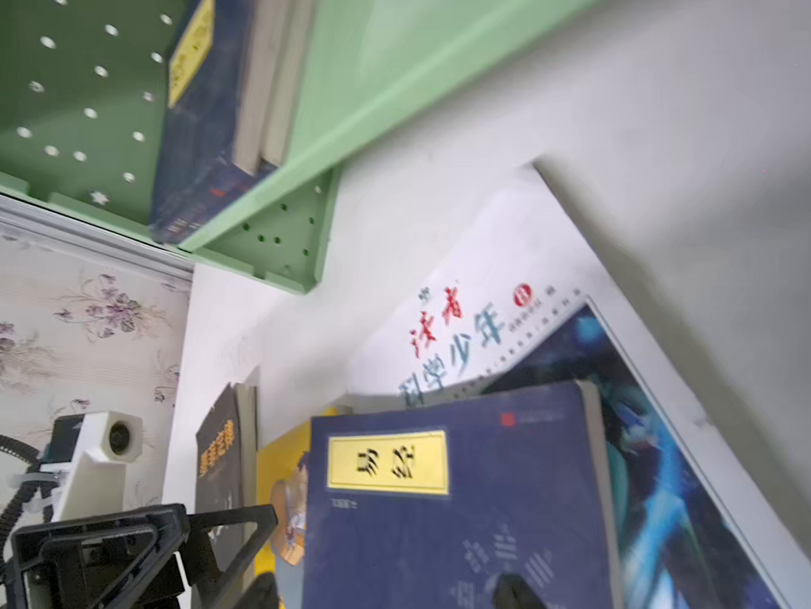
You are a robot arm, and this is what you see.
**After the gripper moves 6 inches in its pointing direction, are the fingertips short of the point level with the navy book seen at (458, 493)? Return a boolean.**
false

**Which way do we move the navy book to line it up with the gripper, right or left in the photo?**
left

**Which sideways move, left or right, lines the gripper up with the yellow title label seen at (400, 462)?**
right

